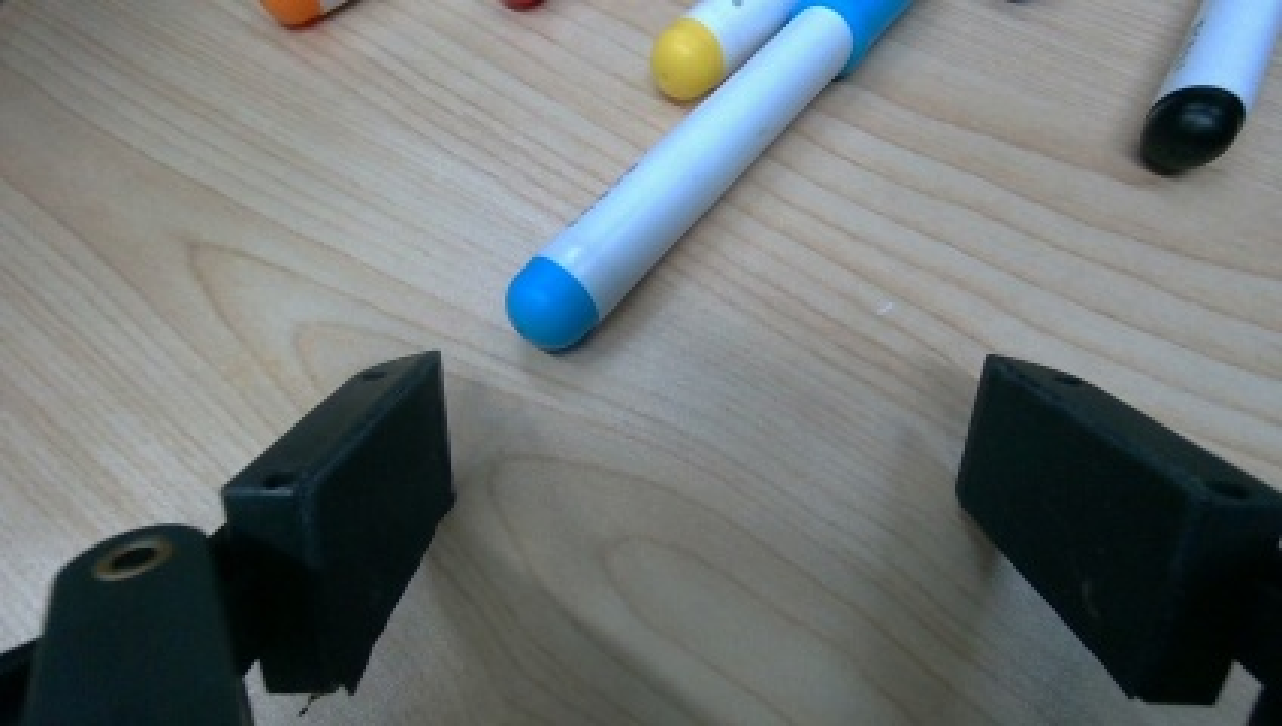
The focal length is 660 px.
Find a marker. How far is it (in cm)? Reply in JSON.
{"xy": [585, 270], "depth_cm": 10.5}
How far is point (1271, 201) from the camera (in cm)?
12.8
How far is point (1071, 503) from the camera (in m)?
0.071
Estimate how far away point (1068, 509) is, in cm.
7.1
